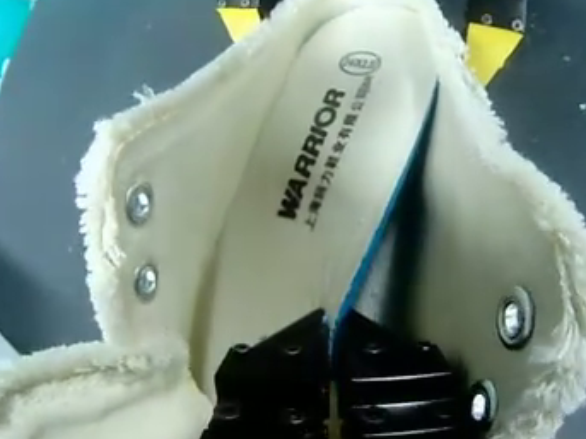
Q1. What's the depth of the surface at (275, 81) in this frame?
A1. Around 131 mm.

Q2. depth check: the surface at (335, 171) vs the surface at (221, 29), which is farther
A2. The surface at (221, 29).

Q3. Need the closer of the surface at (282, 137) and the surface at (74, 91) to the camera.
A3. The surface at (282, 137).

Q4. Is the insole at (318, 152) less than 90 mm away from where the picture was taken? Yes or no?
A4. No.

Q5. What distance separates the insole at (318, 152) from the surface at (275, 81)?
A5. Around 34 mm.

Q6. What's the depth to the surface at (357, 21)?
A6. Around 133 mm.

